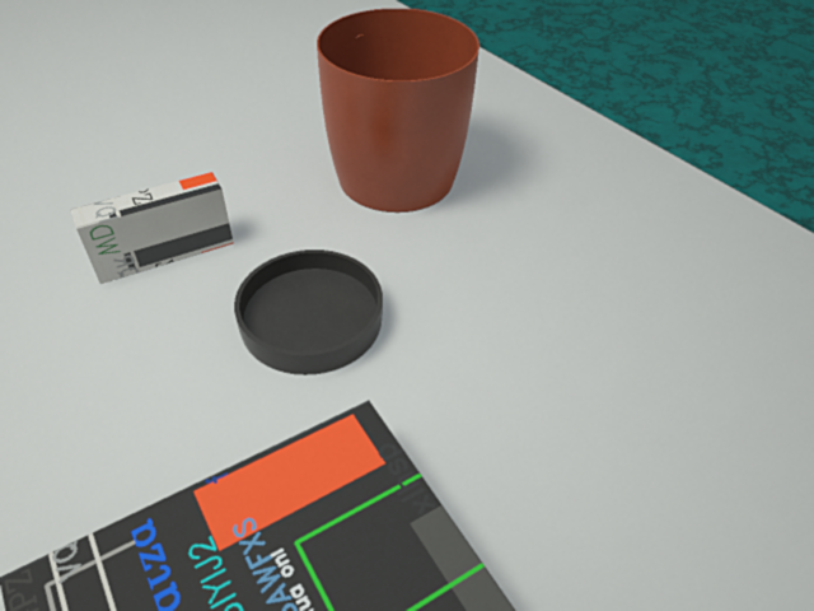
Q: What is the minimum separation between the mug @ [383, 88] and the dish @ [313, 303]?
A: 5.8 centimeters.
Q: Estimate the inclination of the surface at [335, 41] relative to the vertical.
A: 0°.
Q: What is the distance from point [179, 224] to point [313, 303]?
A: 8.8 centimeters.
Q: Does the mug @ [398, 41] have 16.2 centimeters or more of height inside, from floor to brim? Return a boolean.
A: False
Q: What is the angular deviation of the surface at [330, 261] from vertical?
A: 2°.
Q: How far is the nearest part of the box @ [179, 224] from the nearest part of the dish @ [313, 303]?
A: 4.1 centimeters.
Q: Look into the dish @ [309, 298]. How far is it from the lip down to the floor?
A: 1.2 centimeters.
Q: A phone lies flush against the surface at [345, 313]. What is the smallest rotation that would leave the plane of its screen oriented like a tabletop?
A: 0°.
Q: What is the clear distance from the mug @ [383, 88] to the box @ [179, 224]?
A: 7.4 centimeters.
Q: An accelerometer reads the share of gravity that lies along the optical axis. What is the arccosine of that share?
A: 44°.
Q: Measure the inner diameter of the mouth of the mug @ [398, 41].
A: 9.1 centimeters.
